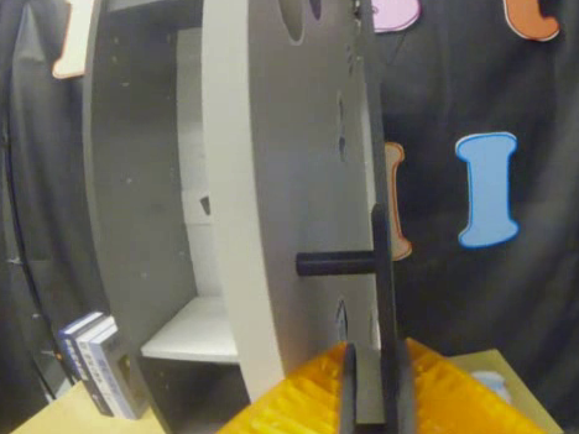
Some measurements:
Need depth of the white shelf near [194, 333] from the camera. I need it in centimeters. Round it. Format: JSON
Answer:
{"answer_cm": 60}
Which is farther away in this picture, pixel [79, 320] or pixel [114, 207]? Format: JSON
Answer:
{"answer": "pixel [79, 320]"}
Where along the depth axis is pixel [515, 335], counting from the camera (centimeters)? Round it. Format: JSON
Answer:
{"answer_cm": 95}
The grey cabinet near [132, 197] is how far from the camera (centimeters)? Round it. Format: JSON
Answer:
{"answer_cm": 59}
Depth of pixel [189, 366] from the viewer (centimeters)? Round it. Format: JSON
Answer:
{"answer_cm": 68}
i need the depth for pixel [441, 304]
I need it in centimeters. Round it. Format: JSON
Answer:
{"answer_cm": 95}
